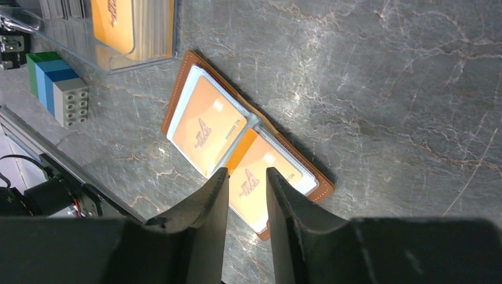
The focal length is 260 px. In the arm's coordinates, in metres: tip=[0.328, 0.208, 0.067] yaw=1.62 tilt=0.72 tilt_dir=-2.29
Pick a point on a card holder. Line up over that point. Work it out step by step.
Card holder: pixel (258, 133)
Going straight down, the gripper lands at: (284, 143)
Gap right in the picture ≈ -0.020 m
Gap up in the picture ≈ 0.005 m
Picture right, in the arm's axes = (cos(yaw), sin(yaw)) = (cos(1.62), sin(1.62)) = (-0.049, 0.999)
Picture up, in the arm's axes = (-sin(yaw), cos(yaw)) = (-0.999, -0.049)
Move = gap right · picture right + gap up · picture up = -0.020 · (-0.049, 0.999) + 0.005 · (-0.999, -0.049) = (-0.004, -0.020) m
Target = tip + move = (0.328, 0.208) + (-0.004, -0.020) = (0.324, 0.188) m
Distance to move = √((-0.004)² + (-0.020)²) = 0.02040 m
Lined up before the move (within 0.02 m)? 0.02040 ≥ 0.02, so no
